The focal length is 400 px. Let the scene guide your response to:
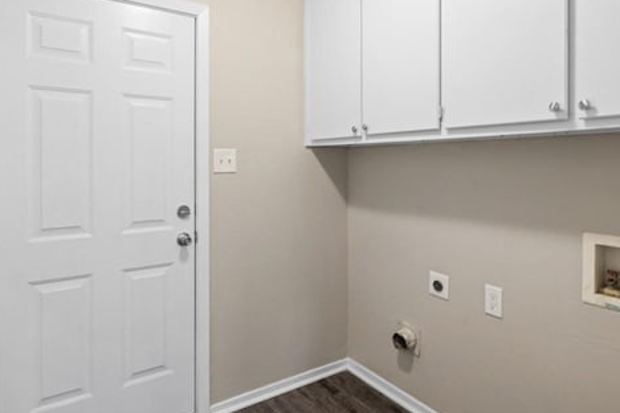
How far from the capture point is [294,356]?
7.72 ft

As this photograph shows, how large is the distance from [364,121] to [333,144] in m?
0.29

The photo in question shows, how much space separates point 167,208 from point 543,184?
1.59 meters

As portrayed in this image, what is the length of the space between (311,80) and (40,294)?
1.62m

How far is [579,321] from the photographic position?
1.49 meters

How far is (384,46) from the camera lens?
1.72 m

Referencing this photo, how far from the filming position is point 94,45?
5.35ft

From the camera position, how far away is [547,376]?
1587 millimetres

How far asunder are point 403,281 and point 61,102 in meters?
1.79

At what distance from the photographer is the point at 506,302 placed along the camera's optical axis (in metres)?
1.70

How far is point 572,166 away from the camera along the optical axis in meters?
1.46

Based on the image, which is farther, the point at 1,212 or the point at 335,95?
the point at 335,95

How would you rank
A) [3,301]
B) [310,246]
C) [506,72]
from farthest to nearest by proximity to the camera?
[310,246] → [3,301] → [506,72]

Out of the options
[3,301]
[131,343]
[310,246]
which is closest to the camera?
[3,301]

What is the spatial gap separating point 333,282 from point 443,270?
741 mm

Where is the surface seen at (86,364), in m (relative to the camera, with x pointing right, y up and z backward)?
(-0.95, -0.67, -1.74)

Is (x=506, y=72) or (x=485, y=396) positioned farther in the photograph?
(x=485, y=396)

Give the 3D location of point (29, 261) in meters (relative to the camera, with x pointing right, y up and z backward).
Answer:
(-1.11, -0.21, -1.59)

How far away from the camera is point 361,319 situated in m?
2.46

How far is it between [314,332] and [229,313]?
58cm

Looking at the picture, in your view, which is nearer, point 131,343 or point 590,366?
point 590,366

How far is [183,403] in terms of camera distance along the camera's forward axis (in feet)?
6.55

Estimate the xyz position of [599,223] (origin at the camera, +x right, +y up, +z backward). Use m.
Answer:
(0.99, -0.05, -1.40)
